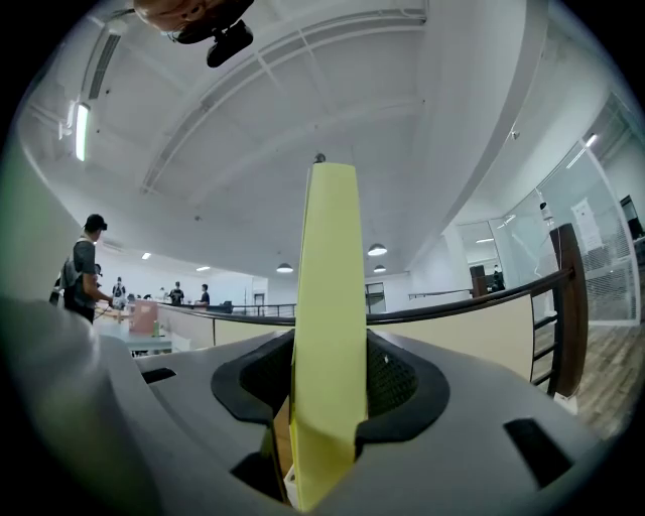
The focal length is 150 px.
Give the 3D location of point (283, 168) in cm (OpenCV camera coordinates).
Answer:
(-88.0, -171.4, 260.5)

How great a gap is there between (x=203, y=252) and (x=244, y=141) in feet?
13.397

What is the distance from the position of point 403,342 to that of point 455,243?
3.408 m

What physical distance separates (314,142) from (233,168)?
1652 mm

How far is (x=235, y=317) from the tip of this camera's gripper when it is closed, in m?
0.957

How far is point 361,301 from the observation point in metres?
0.099

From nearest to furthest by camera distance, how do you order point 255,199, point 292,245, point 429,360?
point 429,360, point 255,199, point 292,245

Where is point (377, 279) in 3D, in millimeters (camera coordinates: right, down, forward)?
(1966, 887, 6075)

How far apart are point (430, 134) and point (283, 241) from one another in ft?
15.507

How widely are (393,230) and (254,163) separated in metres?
4.294

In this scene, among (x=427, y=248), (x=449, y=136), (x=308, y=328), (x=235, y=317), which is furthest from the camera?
(x=427, y=248)

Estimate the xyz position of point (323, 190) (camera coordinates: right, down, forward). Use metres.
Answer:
(-0.006, -0.056, 0.120)

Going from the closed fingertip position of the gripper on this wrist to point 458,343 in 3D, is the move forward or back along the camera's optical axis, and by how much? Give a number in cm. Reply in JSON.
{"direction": "forward", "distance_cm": 33.2}

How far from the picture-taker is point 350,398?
0.077 metres

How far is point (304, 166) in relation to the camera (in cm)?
261.1

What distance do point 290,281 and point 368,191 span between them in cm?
488.1

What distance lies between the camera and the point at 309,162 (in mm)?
2548

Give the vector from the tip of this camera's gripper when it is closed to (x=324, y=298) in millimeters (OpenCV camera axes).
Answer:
(3, -27, -10)

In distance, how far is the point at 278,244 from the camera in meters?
5.156

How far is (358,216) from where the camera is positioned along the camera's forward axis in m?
0.116

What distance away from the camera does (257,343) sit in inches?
3.04

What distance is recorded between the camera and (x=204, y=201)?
9.619ft

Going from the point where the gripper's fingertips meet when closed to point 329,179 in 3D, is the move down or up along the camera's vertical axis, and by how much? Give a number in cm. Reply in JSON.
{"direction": "up", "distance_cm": 12.1}

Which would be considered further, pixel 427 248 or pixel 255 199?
pixel 427 248

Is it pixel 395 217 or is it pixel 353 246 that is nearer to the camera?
pixel 353 246

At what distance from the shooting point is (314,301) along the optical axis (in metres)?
0.096

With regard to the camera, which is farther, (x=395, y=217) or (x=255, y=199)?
(x=395, y=217)
